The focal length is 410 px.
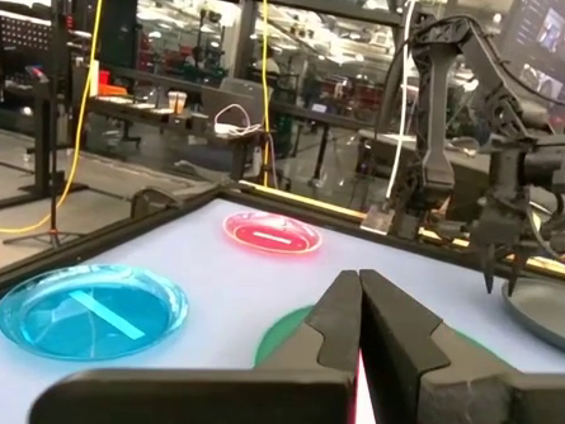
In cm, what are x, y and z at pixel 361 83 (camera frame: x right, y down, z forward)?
(66.3, -107.7, 339.6)

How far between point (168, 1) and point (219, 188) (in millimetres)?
3372

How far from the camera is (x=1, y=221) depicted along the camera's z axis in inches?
90.08

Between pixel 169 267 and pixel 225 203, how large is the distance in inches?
11.12

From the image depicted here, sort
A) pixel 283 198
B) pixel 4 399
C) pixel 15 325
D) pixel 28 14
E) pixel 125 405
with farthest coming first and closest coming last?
pixel 28 14, pixel 283 198, pixel 15 325, pixel 4 399, pixel 125 405

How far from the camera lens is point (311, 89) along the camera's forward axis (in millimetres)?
3487

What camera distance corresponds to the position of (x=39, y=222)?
2352 millimetres

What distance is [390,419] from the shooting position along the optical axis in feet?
0.238

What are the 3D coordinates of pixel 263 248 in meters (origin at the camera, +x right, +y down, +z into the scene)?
(-0.027, 0.054, 0.619)

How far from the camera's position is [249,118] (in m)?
2.342

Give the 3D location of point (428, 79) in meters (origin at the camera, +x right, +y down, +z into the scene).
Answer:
(0.268, -0.243, 0.733)

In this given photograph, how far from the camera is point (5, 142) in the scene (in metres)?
3.616

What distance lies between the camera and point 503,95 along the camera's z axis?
0.578 meters

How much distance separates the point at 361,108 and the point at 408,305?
351.4 centimetres

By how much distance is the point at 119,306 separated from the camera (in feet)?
1.395

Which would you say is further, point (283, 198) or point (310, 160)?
point (310, 160)

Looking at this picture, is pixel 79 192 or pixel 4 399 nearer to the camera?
pixel 4 399

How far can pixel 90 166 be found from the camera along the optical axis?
342.3 cm

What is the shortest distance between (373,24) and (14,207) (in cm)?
285.2

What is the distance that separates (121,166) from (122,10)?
53.12 inches

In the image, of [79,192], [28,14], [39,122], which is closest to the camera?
[28,14]

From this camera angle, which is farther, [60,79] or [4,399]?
[60,79]

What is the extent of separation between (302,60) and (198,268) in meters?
3.247
